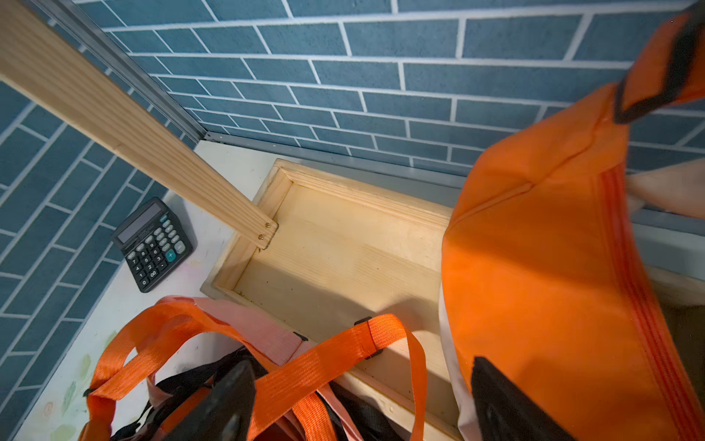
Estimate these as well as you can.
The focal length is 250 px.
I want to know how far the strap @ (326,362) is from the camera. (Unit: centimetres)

27.1 centimetres.

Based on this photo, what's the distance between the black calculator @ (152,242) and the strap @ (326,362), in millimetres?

428 millimetres.

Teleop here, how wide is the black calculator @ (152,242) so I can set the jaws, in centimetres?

12.0 centimetres.

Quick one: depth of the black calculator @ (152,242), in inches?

18.7 inches.

